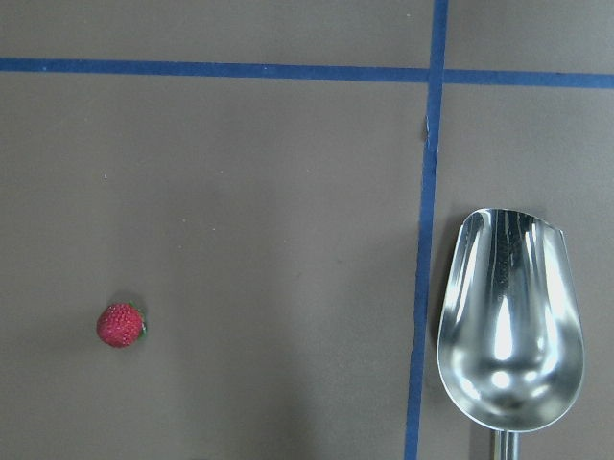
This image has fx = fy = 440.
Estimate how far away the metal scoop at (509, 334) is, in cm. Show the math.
True size ≈ 9.8 cm
Edge pixels: (438, 334), (581, 334)
Size in the image = 581 − 438 = 143 px
Distance = focal length × true size / size in the image = 440 × 9.8 / 143 = 30.2 cm
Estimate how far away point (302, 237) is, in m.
0.331
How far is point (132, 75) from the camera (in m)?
0.325
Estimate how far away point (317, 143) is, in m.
0.325
